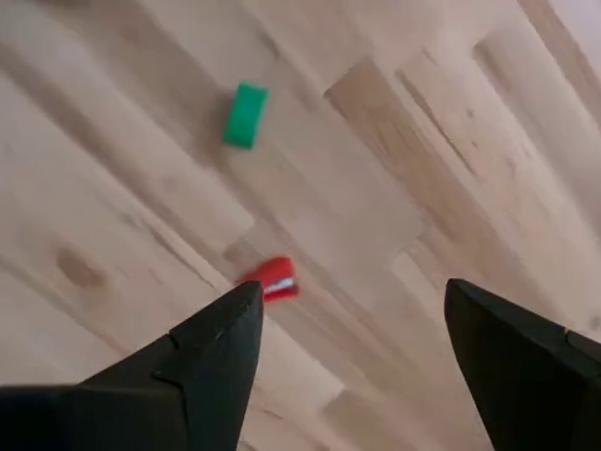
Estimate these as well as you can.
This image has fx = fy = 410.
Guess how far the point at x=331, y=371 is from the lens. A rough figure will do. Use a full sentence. The point at x=331, y=371 appears at a camera distance of 31 cm.
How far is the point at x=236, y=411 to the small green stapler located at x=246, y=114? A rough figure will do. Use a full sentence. The direct distance between the point at x=236, y=411 and the small green stapler located at x=246, y=114 works out to 19 cm.
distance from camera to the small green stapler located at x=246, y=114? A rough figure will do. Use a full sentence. The small green stapler located at x=246, y=114 appears at a camera distance of 24 cm.
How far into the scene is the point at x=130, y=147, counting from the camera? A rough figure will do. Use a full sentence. The camera is separated from the point at x=130, y=147 by 26 cm.
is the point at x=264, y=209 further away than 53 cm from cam no
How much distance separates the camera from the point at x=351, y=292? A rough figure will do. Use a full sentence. The camera is separated from the point at x=351, y=292 by 30 cm.
